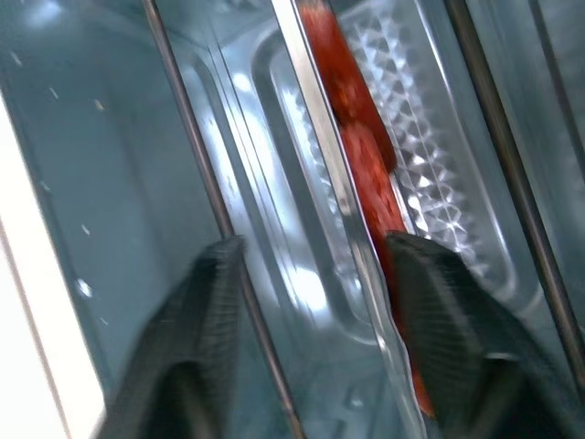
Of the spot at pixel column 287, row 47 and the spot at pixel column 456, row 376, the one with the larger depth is the spot at pixel column 287, row 47.
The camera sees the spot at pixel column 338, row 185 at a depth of 102 mm.
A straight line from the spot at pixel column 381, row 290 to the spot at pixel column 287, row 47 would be 73 mm long.
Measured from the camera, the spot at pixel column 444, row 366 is 68 mm away.
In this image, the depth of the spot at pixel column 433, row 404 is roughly 74 mm.
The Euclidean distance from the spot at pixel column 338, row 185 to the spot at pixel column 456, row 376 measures 56 mm.
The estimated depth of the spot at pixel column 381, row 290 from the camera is 98 mm.
